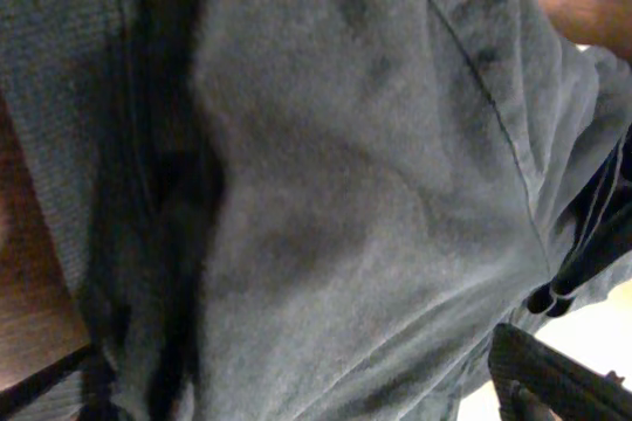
Find the gripper displacement, left-right and up-down in the camera view, that aligns it with the cloth at column 411, row 123. (in cm)
right: 2.7 centimeters / up: 4.8 centimeters
how far away is the cloth at column 411, row 123 from the camera in this shot
(in cm)
around 10.4 centimeters
